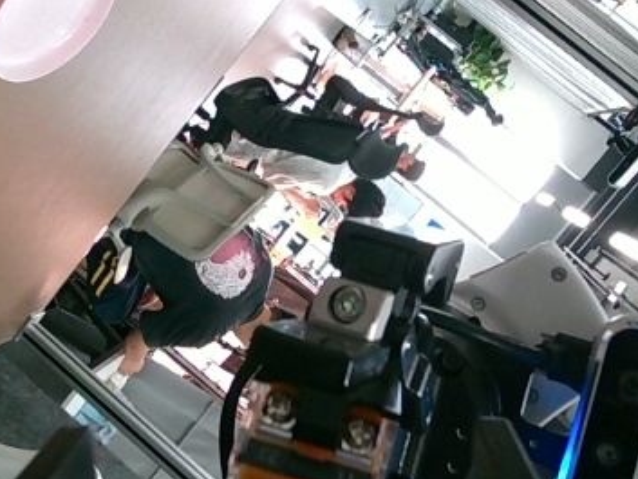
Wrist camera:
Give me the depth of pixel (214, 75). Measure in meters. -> 1.44 meters.
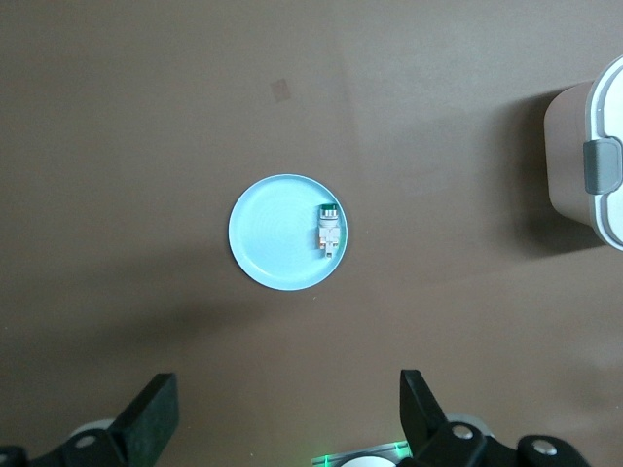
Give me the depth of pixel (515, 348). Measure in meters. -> 0.65 meters.
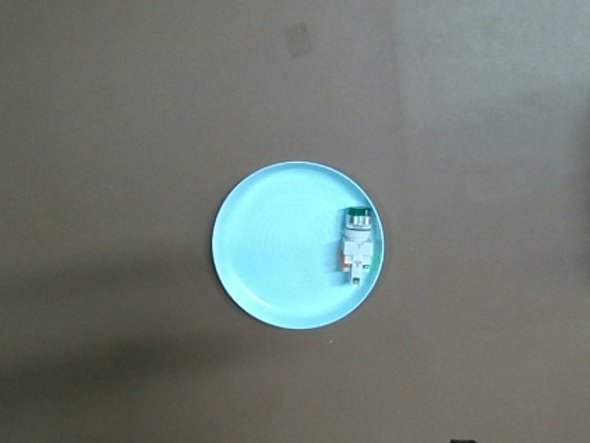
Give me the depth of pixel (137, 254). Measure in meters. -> 0.61 meters.
